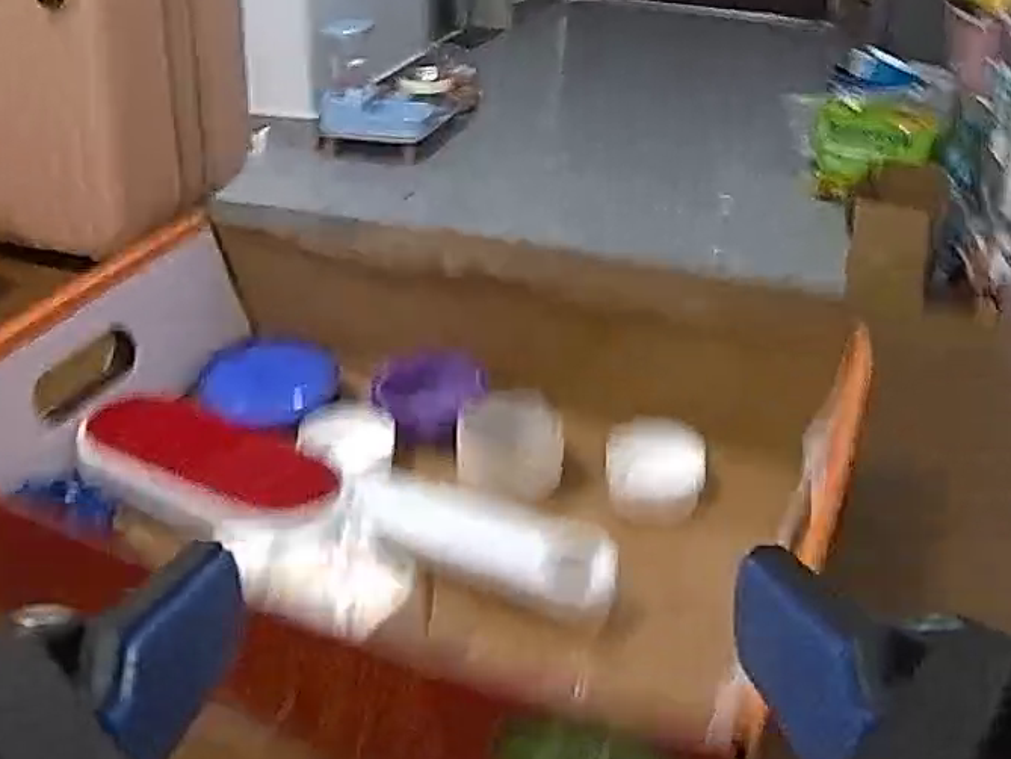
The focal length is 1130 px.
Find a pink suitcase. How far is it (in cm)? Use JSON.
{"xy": [20, 56], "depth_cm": 58.9}
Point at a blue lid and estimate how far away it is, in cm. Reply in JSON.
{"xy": [269, 381], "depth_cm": 50.9}
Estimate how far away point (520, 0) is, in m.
4.49
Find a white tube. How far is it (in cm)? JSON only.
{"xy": [488, 548], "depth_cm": 39.2}
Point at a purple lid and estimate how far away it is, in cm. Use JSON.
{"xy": [428, 389], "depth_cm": 50.3}
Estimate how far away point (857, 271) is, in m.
2.10
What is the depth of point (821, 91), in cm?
363.5
